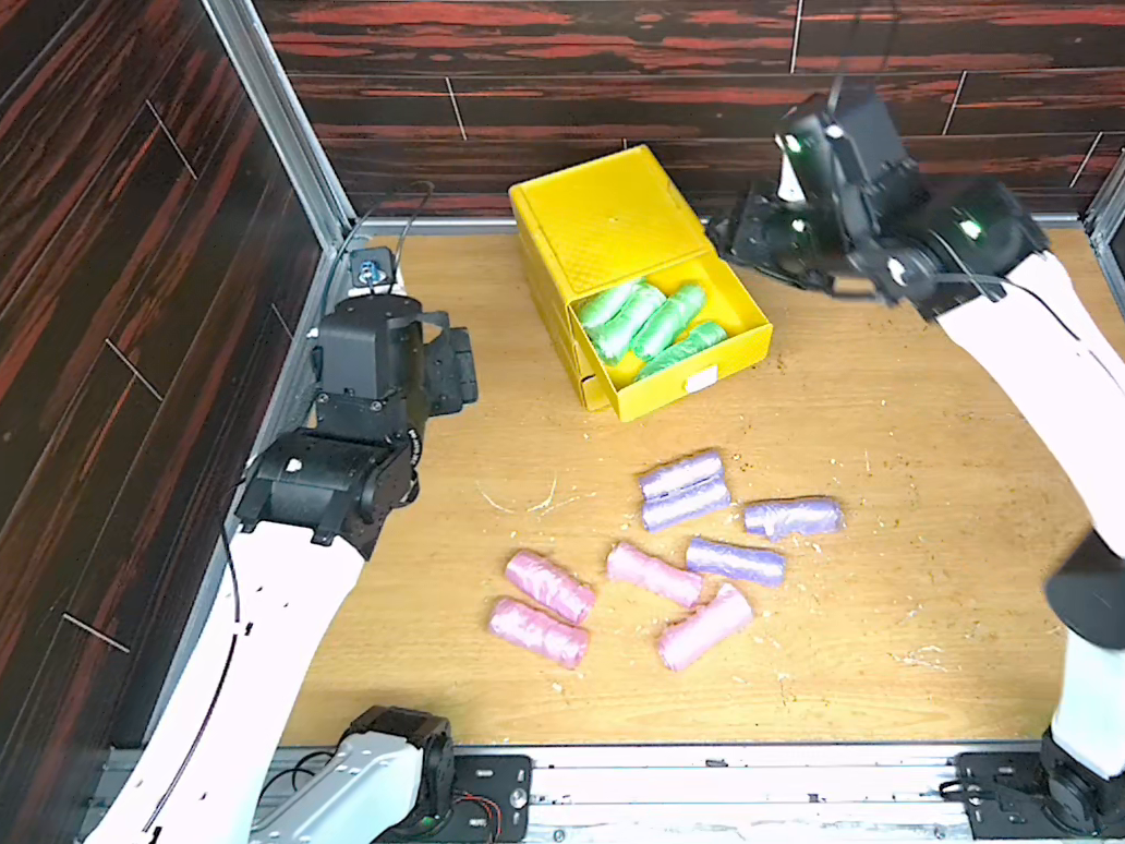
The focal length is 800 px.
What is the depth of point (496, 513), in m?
0.945
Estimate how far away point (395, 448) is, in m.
0.534
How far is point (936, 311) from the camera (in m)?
0.488
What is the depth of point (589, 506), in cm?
94.9
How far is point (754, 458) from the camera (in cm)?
98.4
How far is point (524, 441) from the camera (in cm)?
101.0
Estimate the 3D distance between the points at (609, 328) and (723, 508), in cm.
25.1
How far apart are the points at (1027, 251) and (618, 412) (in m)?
0.471
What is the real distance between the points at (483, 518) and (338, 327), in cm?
48.7
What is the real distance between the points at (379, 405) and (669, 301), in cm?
42.7
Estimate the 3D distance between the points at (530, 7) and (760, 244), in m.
0.536
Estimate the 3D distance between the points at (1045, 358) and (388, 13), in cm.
86.5
